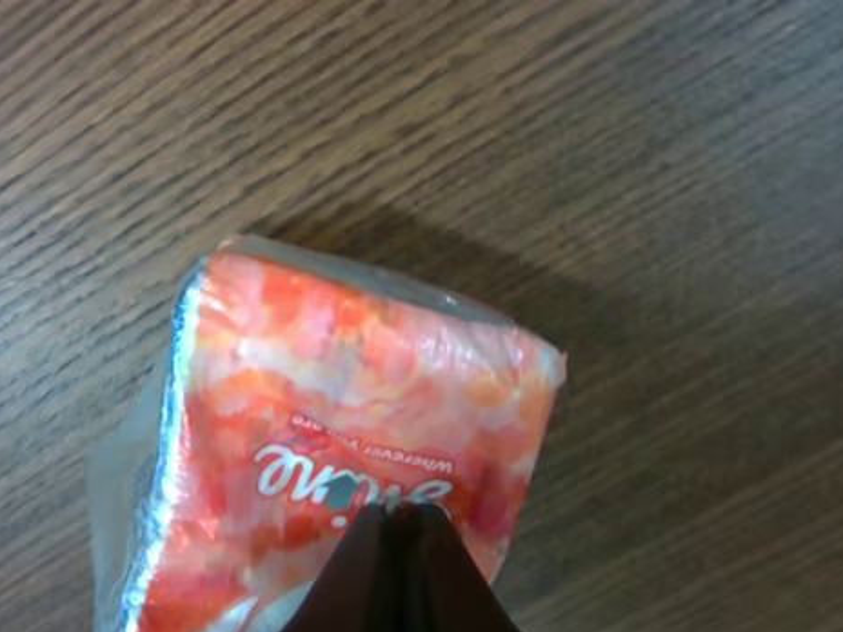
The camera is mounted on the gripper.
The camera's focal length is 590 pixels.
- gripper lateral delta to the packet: left by 7 mm
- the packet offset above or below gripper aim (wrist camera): up by 28 mm
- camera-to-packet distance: 82 mm
